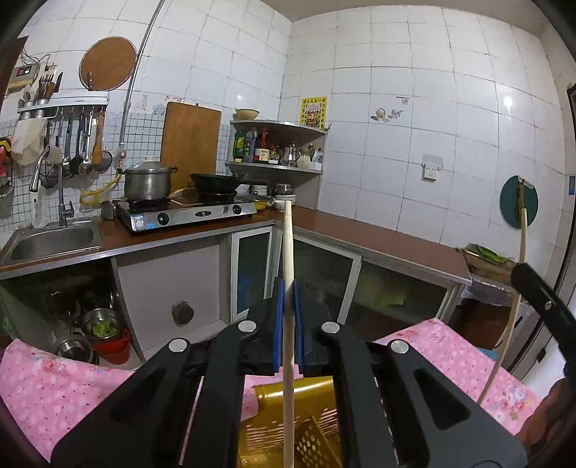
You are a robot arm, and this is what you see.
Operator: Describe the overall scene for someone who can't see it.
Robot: A kitchen with white tiled walls and a brown counter fills the background, with a sink, a stove and hanging utensils on the left. In front, dark gripper parts hold a thin wooden stick near a yellow container, and a pink patterned surface lies below.
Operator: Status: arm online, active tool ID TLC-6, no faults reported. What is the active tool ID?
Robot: TLC-6
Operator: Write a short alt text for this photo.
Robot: A dark gripper holds a pale wooden stick in front of a kitchen with white tiled walls.
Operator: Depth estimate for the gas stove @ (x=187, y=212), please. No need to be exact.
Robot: That's 922 mm.
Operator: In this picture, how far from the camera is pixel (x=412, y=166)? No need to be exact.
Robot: Roughly 1284 mm.
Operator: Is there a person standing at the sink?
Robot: No, nobody is there.
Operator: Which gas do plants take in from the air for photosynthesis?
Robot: Carbon dioxide
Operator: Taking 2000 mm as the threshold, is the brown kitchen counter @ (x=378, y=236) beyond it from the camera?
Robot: No.
